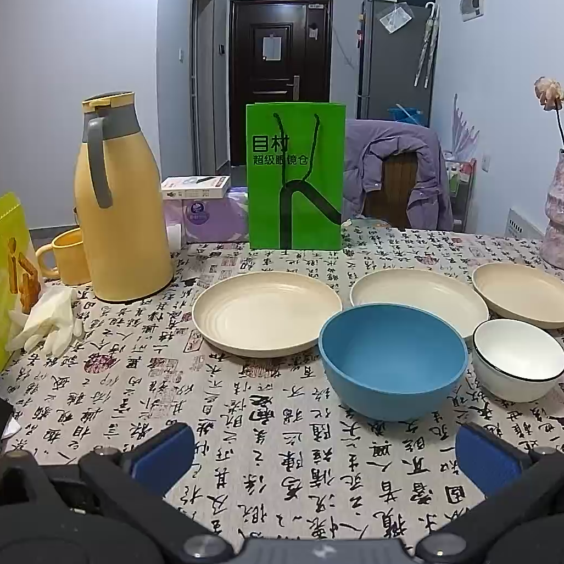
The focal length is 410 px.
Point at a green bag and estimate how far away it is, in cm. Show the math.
Position in the image: (295, 173)
Opposite edges: (246, 175), (343, 176)
Size in pixels = √((343 - 246)² + (176 - 175)²) = 97 px
Real size ≈ 17.5 cm
Distance from the camera = focal length × real size / size in pixels = 410 × 17.5 / 97 = 74.0 cm
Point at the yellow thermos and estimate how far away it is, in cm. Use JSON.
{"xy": [122, 201], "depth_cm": 51.6}
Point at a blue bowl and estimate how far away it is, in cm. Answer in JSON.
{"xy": [394, 358], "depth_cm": 46.7}
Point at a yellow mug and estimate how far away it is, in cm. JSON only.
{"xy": [67, 256], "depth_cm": 61.3}
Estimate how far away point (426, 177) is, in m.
1.315
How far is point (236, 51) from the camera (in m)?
4.027
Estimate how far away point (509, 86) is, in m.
1.596
